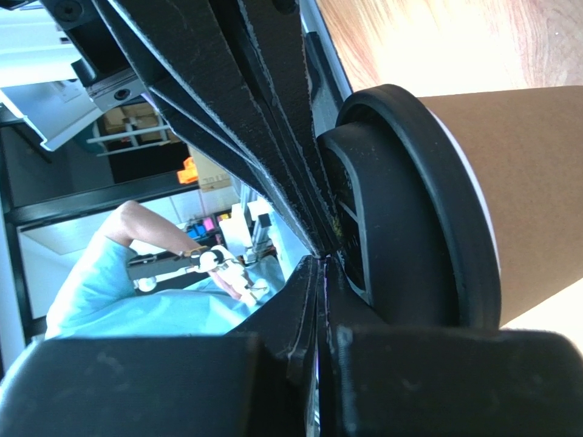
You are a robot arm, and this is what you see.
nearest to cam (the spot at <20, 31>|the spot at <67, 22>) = The spot at <67, 22>
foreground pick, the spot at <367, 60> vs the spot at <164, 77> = The spot at <164, 77>
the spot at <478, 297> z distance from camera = 9 centimeters
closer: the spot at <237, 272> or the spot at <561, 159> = The spot at <561, 159>
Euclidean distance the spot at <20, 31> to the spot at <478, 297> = 40 centimeters
